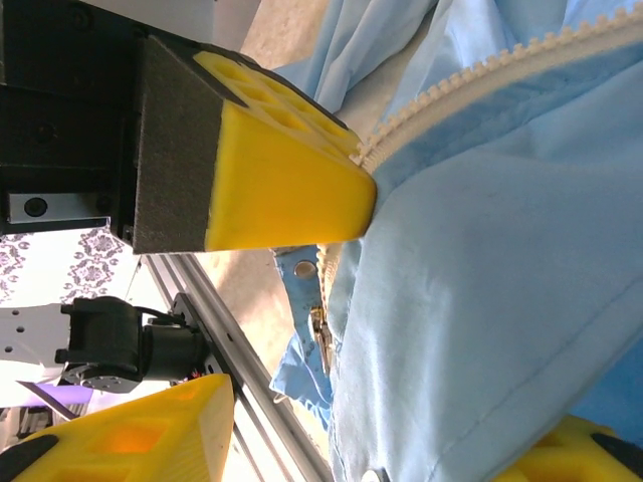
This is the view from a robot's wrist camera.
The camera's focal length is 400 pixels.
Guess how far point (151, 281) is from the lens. 66.3 cm
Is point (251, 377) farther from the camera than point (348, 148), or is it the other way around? point (251, 377)
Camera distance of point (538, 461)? 5.9 cm
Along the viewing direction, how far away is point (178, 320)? 48.9 cm
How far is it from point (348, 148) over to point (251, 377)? 34.0 cm
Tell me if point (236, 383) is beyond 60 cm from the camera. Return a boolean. false
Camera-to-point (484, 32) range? 21.9 cm
